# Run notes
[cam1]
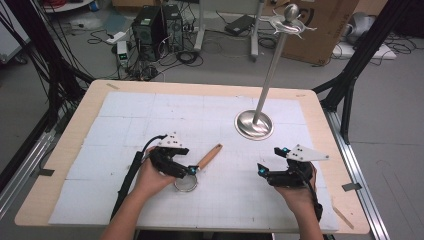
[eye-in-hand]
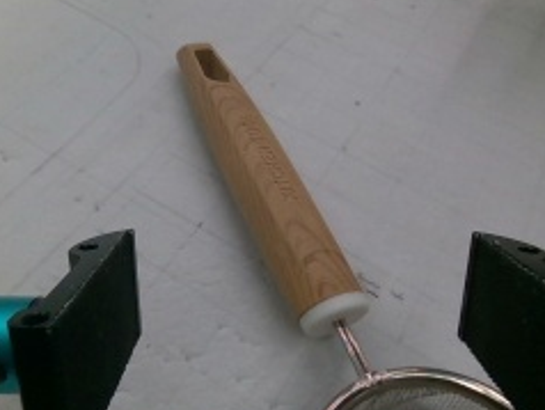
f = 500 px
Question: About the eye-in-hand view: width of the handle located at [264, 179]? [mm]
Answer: 21 millimeters

